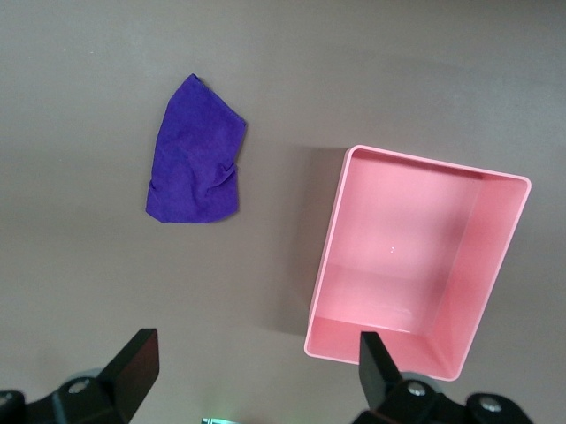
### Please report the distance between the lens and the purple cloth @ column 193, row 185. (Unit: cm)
roughly 54.8 centimeters

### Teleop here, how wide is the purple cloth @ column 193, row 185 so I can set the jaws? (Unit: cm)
roughly 12.9 centimeters

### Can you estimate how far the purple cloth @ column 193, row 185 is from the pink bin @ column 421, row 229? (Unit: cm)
roughly 37.7 centimeters

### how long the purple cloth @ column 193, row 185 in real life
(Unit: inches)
roughly 8.6 inches

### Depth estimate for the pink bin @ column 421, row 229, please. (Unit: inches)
roughly 22.0 inches

